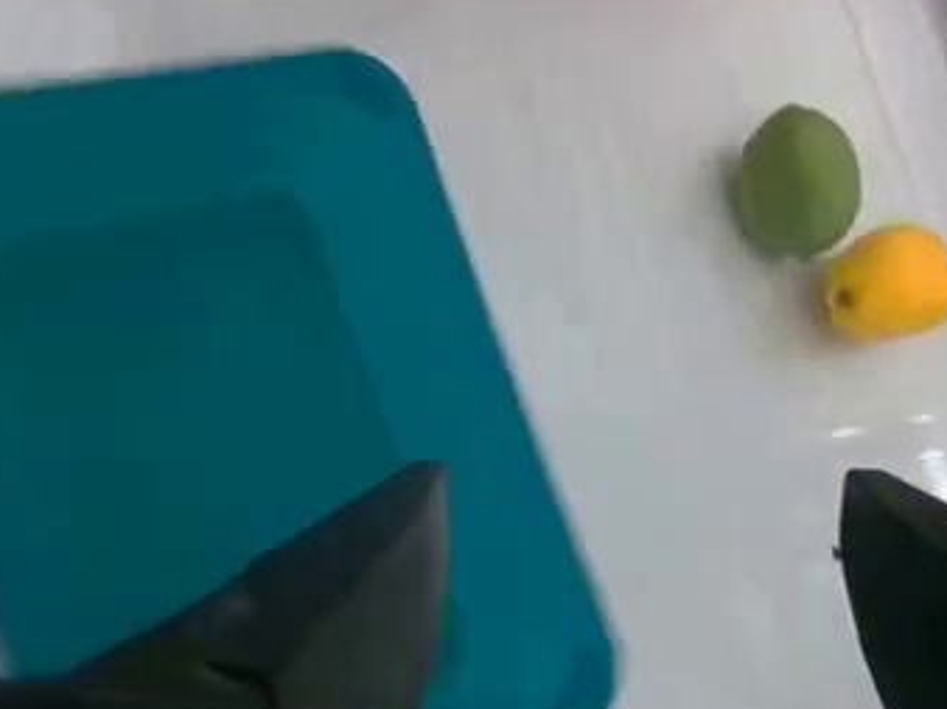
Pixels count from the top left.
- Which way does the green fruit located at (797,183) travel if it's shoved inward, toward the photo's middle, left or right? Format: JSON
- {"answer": "left"}
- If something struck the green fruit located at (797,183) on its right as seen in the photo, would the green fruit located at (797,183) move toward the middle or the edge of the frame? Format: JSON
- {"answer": "the middle"}
